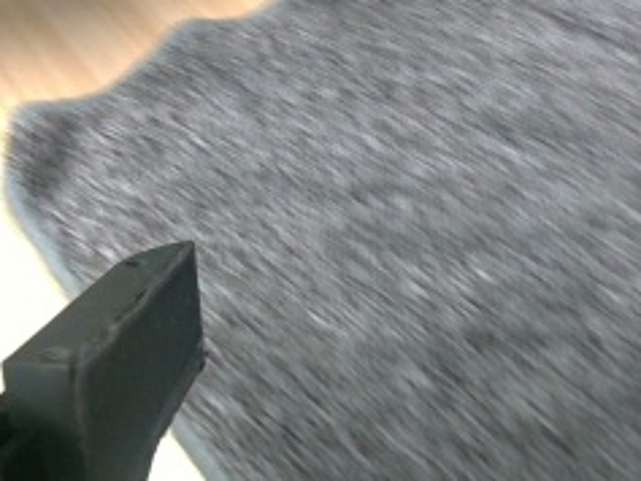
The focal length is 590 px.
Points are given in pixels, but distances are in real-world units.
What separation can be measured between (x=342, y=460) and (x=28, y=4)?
0.201m

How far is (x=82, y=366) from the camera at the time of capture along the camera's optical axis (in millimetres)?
65

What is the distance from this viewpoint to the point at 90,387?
66mm

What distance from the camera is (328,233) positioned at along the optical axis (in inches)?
6.38

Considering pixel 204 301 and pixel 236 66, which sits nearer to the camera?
pixel 204 301

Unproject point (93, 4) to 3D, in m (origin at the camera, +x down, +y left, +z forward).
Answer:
(-0.087, 0.083, 0.223)

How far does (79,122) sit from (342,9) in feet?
0.314

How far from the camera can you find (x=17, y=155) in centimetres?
19.0

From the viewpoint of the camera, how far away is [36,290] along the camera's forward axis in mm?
166

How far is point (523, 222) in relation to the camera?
0.154 meters

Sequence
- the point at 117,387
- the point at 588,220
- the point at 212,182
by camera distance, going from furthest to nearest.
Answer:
the point at 212,182
the point at 588,220
the point at 117,387

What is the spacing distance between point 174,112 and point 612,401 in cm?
15.1

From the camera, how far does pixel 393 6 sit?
20.4 cm

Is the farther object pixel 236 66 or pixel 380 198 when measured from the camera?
pixel 236 66

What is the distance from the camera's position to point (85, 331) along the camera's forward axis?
7.0cm

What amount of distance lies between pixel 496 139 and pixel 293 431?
0.325 feet

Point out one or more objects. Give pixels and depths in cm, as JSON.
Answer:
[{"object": "cloth", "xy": [480, 155], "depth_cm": 16.7}]

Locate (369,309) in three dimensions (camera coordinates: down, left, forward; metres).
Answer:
(0.017, -0.013, 0.149)
